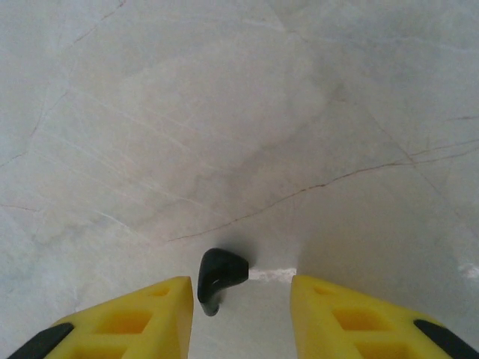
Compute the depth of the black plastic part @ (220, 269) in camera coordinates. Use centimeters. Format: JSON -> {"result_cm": 9.7}
